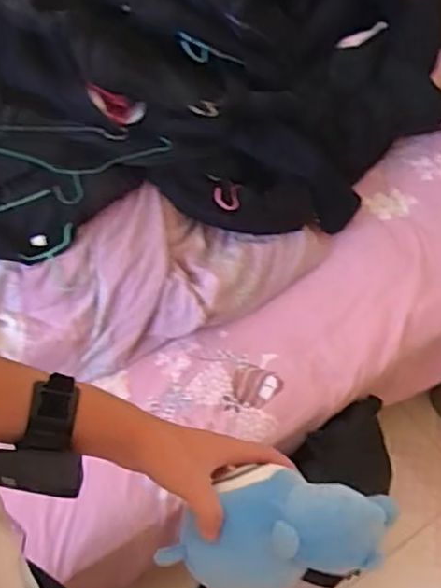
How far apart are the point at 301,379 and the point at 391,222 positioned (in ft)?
1.541

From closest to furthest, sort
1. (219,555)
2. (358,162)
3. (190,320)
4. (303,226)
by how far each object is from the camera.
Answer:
1. (219,555)
2. (190,320)
3. (303,226)
4. (358,162)

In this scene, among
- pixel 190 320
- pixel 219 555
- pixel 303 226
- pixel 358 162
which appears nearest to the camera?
pixel 219 555

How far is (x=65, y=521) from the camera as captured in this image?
3.316ft

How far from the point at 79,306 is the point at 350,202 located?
0.649 m

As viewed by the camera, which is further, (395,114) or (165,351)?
(395,114)

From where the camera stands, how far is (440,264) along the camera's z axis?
1426mm

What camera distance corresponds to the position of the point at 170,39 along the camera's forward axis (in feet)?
4.406

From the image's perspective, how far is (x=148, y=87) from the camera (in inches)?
51.00

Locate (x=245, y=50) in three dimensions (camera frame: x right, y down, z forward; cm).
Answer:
(5.3, -49.4, 139.9)

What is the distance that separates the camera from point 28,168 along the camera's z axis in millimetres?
1253

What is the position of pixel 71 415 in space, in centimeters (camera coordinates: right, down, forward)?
(-11.8, 9.7, 50.3)

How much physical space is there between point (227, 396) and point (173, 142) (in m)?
0.522

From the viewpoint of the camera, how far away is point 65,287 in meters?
1.228

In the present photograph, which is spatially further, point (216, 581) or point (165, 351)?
point (165, 351)

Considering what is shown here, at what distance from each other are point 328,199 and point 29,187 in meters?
0.629

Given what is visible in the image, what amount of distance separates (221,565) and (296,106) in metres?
1.174

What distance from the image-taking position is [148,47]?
135.1cm

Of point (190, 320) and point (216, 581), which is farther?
point (190, 320)

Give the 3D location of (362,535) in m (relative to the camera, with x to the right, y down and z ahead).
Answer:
(0.108, 0.184, 0.467)

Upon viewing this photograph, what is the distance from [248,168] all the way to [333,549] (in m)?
1.014

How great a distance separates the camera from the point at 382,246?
4.742 feet

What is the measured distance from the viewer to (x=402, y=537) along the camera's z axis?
1430 millimetres
